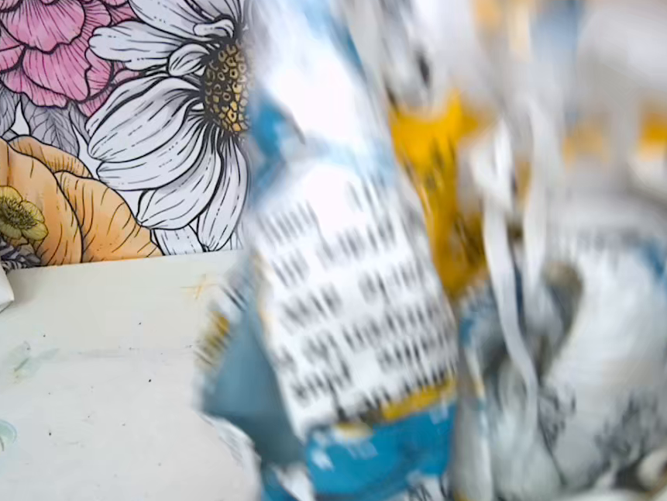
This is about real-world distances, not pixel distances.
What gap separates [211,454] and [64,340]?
19.0 centimetres

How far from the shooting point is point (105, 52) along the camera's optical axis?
1.456 feet

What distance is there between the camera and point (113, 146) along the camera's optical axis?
1.588ft

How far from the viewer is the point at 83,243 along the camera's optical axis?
0.54 metres

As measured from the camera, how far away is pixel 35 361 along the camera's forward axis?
408 millimetres

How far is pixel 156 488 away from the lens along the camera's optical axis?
0.976 feet

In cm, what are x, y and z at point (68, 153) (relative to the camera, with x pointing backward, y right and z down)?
(-49.2, -24.0, -7.9)

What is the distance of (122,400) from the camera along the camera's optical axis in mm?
360

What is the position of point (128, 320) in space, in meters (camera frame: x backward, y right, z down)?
(-0.432, -0.171, 0.057)

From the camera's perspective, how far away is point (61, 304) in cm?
46.5

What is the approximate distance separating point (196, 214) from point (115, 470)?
0.838 ft

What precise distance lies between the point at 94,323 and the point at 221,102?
203 mm

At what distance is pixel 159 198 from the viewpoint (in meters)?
0.51

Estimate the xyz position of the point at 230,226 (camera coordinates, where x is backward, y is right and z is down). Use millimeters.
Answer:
(-517, -100, -18)

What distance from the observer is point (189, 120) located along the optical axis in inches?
18.37

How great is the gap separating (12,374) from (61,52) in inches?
9.58

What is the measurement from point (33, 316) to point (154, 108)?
199 millimetres
